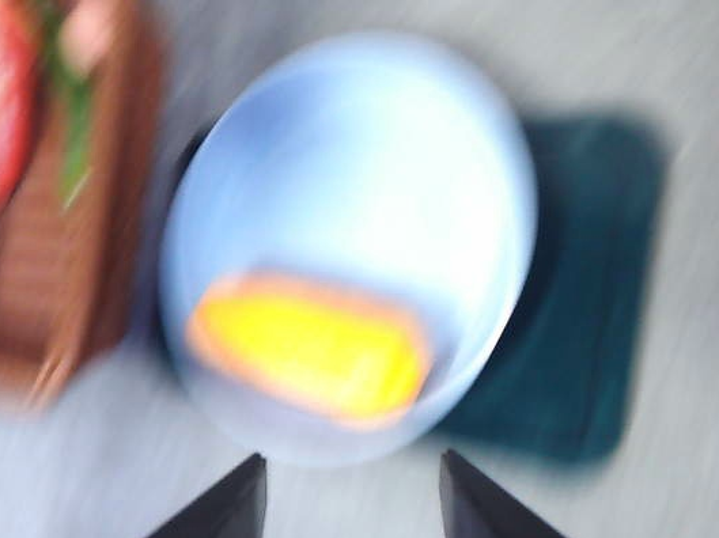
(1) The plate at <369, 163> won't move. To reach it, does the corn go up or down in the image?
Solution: Up.
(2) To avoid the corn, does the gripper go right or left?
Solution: Right.
